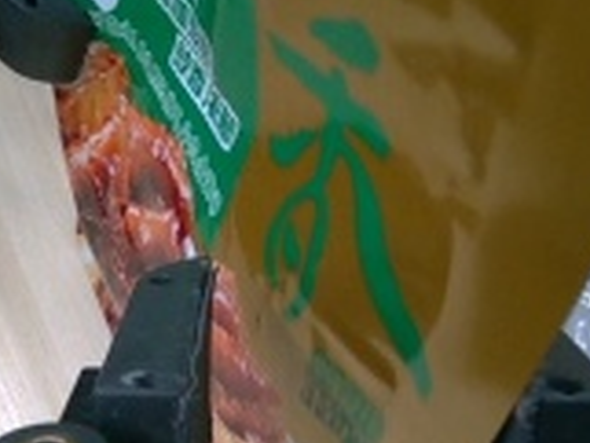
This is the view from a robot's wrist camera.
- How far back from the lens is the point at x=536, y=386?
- 7.5 cm
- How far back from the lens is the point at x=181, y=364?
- 7.7 cm
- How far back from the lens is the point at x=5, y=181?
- 27.6 cm
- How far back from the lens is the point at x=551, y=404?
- 7.3 cm
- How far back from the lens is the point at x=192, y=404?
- 7.4 cm
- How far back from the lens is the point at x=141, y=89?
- 16.2 cm
